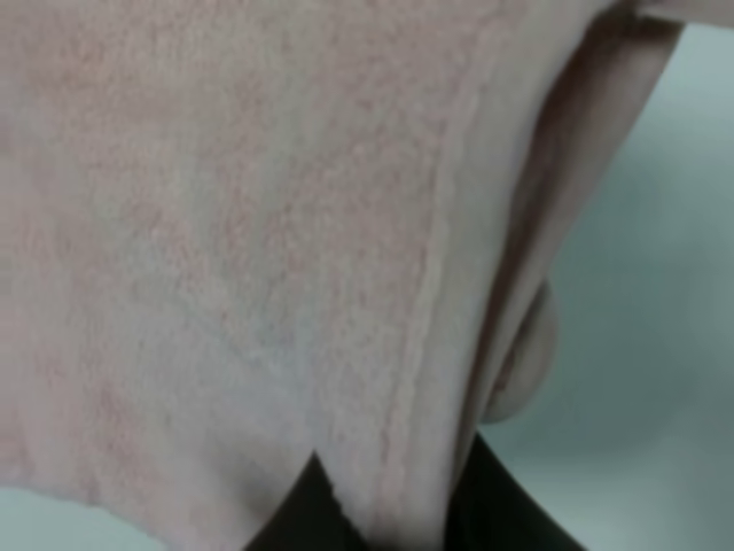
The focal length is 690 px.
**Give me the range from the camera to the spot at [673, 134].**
About 26.3 centimeters.

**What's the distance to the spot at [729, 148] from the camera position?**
Roughly 26.8 centimeters.

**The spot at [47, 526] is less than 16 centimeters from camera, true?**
no

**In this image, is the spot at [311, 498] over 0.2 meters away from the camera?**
no

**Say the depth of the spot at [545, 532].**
It's roughly 8.4 centimeters from the lens.

